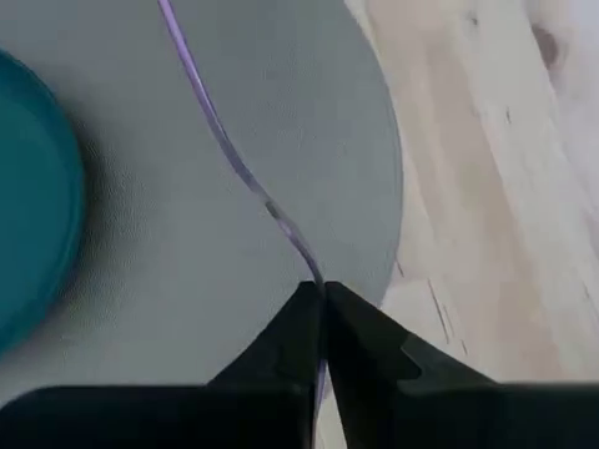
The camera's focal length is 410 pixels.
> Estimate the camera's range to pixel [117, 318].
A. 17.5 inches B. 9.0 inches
B. 9.0 inches
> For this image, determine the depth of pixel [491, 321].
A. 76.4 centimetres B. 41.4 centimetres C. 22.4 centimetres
C. 22.4 centimetres
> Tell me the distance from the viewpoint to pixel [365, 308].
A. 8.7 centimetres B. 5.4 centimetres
A. 8.7 centimetres
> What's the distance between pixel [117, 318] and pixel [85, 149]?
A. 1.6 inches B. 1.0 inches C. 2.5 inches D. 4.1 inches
D. 4.1 inches
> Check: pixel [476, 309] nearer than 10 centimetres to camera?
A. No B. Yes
A. No
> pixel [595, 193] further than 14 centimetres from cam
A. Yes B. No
A. Yes
